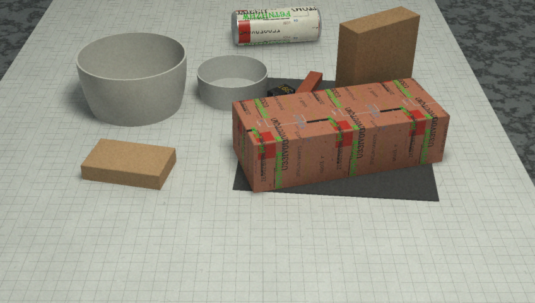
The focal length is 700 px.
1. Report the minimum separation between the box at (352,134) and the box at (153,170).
approx. 7.0cm
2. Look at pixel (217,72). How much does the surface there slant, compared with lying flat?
approx. 84°
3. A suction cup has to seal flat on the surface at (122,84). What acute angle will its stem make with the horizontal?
approx. 1°
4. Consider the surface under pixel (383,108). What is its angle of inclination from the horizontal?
approx. 0°
